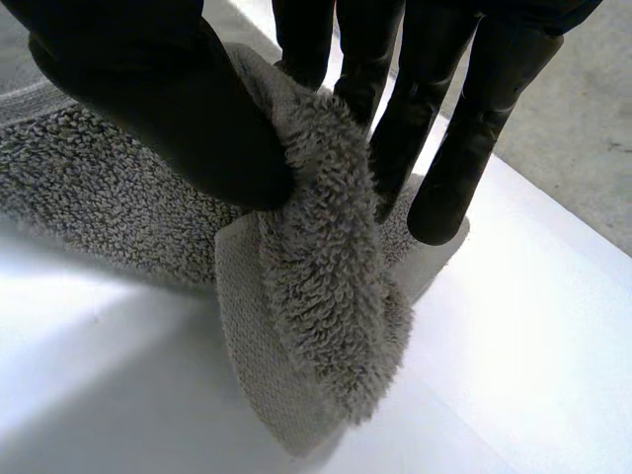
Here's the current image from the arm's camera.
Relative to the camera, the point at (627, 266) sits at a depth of 525 mm.
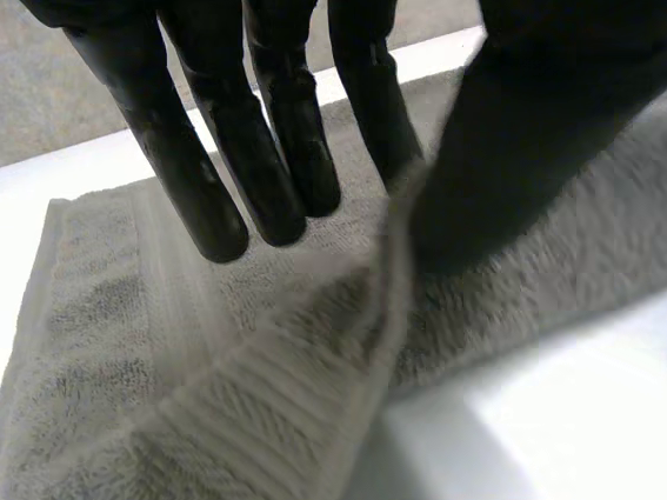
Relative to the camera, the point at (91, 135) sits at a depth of 650 mm.
